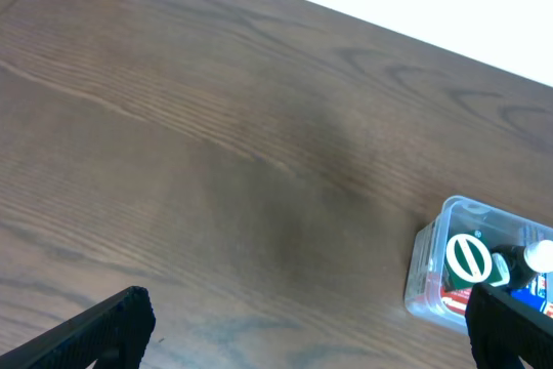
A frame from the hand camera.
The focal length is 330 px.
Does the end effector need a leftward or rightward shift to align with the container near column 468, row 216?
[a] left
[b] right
b
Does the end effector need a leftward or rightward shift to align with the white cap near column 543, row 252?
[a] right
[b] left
a
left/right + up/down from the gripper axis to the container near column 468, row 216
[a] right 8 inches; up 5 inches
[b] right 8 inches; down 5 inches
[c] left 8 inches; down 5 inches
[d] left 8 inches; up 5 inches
b
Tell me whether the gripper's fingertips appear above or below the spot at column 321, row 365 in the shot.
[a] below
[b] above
b
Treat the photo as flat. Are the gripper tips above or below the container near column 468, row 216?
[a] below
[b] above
a
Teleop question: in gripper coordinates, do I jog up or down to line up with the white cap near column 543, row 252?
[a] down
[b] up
a
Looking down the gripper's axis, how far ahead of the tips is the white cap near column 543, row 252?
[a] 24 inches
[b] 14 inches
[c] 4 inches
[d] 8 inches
d
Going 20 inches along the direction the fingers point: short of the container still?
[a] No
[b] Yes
a
